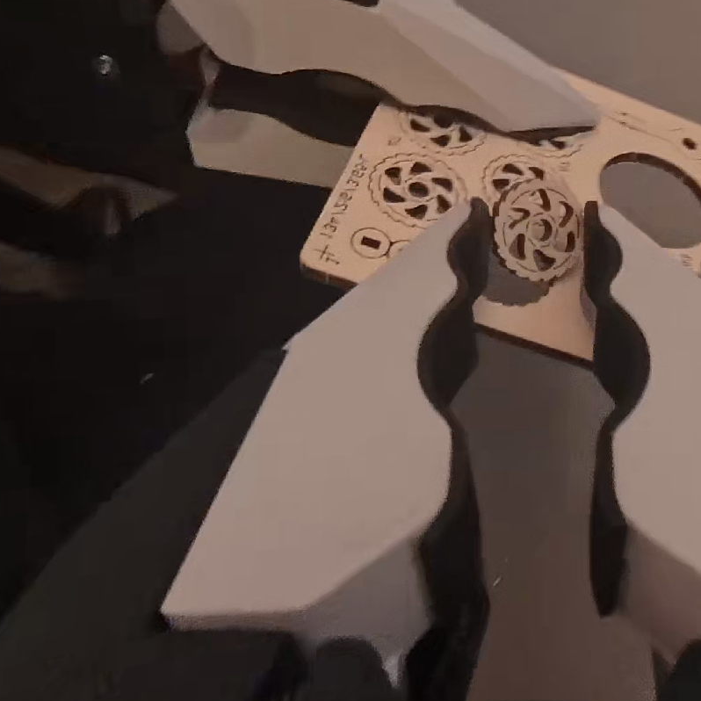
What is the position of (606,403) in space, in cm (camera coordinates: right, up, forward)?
(9.7, -2.0, 25.5)

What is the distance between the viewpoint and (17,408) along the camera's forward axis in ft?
0.97

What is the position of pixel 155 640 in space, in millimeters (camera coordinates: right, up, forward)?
(-15, -24, 70)

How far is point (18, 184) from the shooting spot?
21.03 inches

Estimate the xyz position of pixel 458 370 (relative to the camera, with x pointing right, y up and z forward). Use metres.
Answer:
(0.017, -0.003, 0.107)

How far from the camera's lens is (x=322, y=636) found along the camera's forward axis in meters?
0.07

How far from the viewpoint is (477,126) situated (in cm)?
16.7

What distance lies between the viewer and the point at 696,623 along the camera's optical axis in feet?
0.21

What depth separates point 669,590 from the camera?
0.215 ft

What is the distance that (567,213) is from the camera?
6.02 inches

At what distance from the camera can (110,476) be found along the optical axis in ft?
0.97

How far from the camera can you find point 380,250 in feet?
0.49
